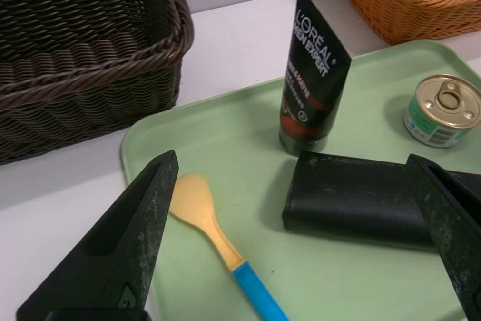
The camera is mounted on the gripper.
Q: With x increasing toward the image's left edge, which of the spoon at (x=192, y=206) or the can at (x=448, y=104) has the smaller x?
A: The can.
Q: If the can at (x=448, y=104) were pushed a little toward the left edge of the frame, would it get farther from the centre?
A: No.
